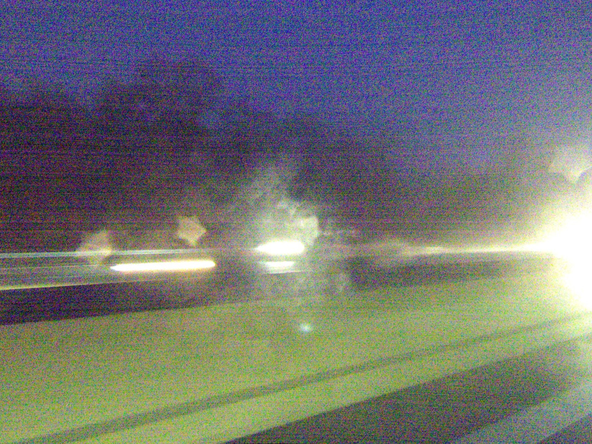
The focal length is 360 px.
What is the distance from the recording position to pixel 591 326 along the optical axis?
574 centimetres

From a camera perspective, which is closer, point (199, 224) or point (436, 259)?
point (436, 259)

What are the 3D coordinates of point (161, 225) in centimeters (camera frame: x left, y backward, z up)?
(1228, -3277, -32)

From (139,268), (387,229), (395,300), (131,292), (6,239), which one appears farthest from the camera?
(387,229)

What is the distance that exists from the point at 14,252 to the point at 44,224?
6.22 m

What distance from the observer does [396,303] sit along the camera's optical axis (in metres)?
3.66

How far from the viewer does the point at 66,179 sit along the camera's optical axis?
3332cm

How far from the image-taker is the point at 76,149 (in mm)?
34132

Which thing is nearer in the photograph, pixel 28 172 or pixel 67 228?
pixel 67 228

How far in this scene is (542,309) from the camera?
5.13m

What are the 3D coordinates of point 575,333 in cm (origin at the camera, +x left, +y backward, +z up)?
(-400, -540, -154)

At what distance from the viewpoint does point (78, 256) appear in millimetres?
24842

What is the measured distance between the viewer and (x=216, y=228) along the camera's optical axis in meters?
35.7

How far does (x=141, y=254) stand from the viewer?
88.8 ft

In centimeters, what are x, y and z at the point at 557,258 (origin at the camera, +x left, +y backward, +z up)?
(-718, -1037, -98)

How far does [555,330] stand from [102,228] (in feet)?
105

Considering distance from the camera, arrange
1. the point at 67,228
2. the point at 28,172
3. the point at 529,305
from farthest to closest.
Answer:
the point at 28,172, the point at 67,228, the point at 529,305

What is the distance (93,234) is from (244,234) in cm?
1351

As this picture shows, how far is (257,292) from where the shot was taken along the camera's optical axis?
5266 mm

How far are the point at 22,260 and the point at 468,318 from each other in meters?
27.3

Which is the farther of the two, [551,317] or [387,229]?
[387,229]

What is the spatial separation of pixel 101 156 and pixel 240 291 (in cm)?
3470

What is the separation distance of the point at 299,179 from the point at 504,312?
7364 cm
